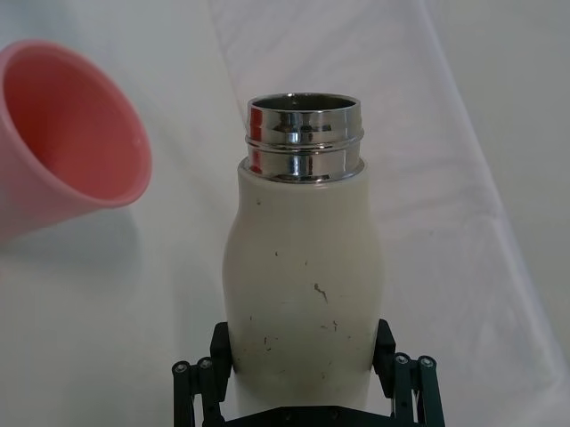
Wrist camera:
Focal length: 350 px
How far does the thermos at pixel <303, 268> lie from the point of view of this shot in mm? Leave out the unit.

119

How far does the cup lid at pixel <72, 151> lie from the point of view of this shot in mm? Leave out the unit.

173

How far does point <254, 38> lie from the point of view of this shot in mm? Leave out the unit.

556

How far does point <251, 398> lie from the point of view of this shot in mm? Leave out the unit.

150

